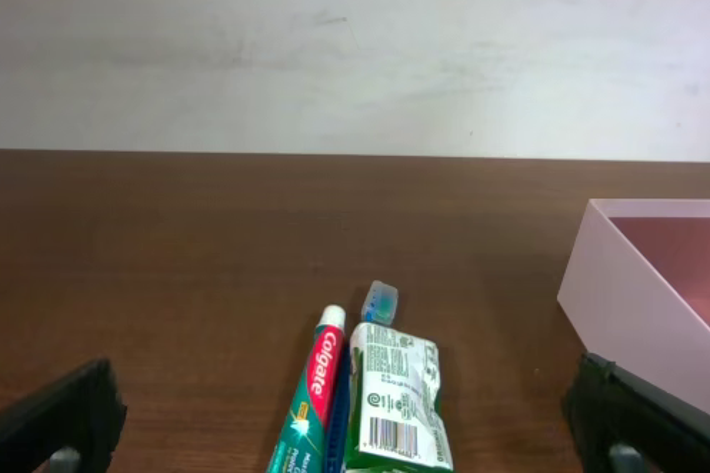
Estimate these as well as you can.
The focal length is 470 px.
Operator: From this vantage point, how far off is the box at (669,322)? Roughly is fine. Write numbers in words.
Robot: Twenty-five centimetres
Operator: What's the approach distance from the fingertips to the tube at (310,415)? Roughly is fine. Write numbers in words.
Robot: Eleven centimetres
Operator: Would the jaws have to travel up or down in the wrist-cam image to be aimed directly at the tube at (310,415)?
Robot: Down
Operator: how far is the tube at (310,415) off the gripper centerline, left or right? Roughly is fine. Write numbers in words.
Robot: Left two centimetres
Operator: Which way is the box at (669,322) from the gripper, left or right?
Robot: Right
